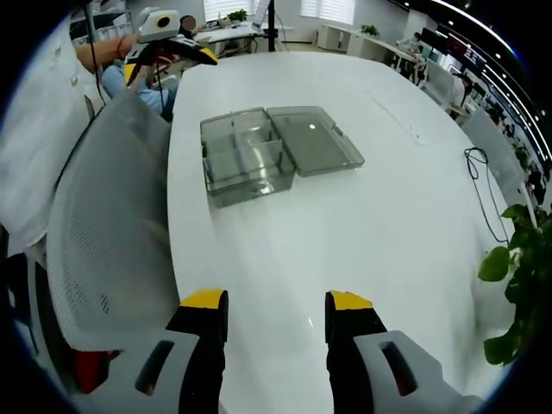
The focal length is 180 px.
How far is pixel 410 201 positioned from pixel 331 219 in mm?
166

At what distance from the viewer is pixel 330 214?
0.816 feet

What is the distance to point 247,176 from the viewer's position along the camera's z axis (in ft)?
0.89

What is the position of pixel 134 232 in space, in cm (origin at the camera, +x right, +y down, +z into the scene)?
(-19.8, 3.0, 19.6)

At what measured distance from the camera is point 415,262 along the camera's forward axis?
0.699ft

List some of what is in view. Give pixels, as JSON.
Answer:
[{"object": "clear dividers", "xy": [243, 149]}]

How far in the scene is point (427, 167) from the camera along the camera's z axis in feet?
1.01

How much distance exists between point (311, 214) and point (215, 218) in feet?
0.44

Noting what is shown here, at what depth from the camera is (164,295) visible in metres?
0.18

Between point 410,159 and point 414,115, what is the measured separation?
0.958ft

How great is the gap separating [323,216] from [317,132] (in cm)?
15.2

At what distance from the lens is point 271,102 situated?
379 mm

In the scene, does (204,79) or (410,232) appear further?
(204,79)

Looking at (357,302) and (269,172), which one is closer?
(357,302)

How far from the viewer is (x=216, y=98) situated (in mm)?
392

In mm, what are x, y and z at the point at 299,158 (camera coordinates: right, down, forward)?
(34, -76, 254)

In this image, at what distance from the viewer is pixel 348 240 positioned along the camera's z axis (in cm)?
23.1

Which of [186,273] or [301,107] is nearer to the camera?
[186,273]
